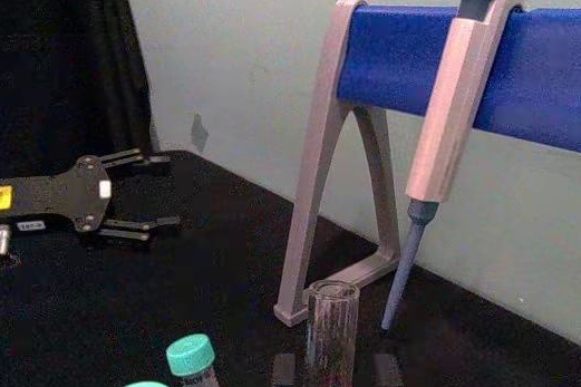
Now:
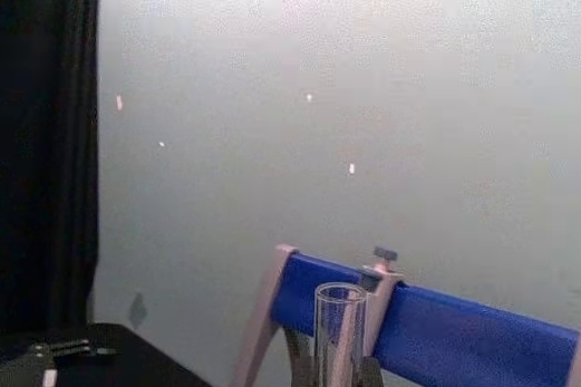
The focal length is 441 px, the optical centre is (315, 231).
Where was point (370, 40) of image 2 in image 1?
out of view
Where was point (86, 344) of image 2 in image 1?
[138, 153]
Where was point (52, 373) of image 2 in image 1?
[107, 183]
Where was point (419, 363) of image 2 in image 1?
[542, 115]
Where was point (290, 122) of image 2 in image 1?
out of view
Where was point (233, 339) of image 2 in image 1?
[299, 146]
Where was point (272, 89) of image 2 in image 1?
out of view
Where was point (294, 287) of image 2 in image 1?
[364, 50]
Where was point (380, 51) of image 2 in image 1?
out of view
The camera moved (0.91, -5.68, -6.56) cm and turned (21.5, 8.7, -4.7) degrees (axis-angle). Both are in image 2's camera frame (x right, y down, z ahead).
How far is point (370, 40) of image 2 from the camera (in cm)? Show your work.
Same point in image 1: out of view, so can't triangulate
Depth by eye ~ 49.3 cm
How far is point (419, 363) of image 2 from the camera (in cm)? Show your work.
Same point in image 1: (542, 115)
Lens distortion: small
Without the rotation = (542, 115) rotated by (-21.5, -8.7, 4.7) degrees = (461, 300)
Shift in y = 300 - 363 = -63 px
Pixels from centre = 300 - 231 = 69 px
Depth = (focal length * move down - pixels from centre * move ahead) / shift = (441 * (-5.68) - 69 * (-6.56)) / (-63) = (-2504.88 - (-452.64)) / (-63) = -2052.24 / (-63) = 32.6 cm
